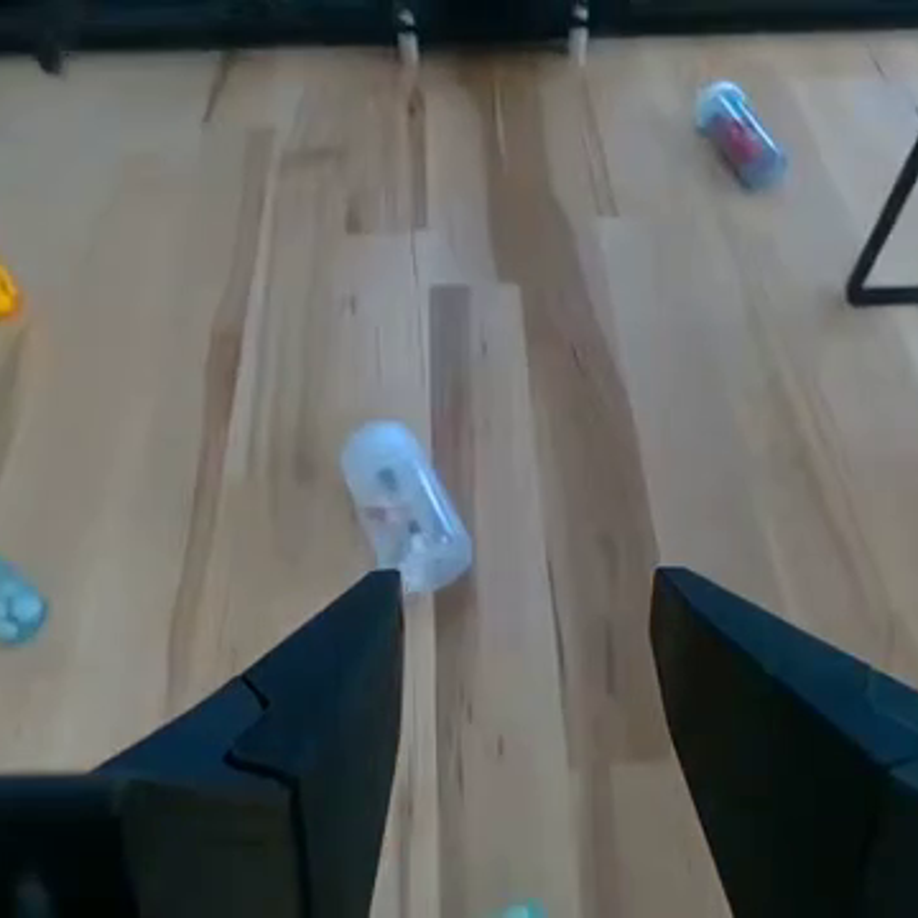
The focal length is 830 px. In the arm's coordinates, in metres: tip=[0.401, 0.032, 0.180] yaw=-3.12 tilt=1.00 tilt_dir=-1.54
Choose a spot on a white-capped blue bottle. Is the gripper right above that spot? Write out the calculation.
White-capped blue bottle: at (409, 518)
Where the gripper would land: (506, 874)
Gap right in the picture ≈ -0.034 m
Gap up in the picture ≈ 0.120 m
Picture right, in the arm's axes = (cos(yaw), sin(yaw)) = (cos(-3.12), sin(-3.12)) = (-1.000, -0.022)
Picture up, in the arm's axes = (-sin(yaw), cos(yaw)) = (0.022, -1.000)
Move = gap right * picture right + gap up * picture up = -0.034 * (-1.000, -0.022) + 0.120 * (0.022, -1.000) = (0.037, -0.119) m
Target = tip + move = (0.401, 0.032) + (0.037, -0.119) = (0.438, -0.087) m
Distance to move = sqrt(0.037^2 + (-0.119)^2) = 0.125 m
Lined up (within 0.02 m)? 0.125 >= 0.02, so no
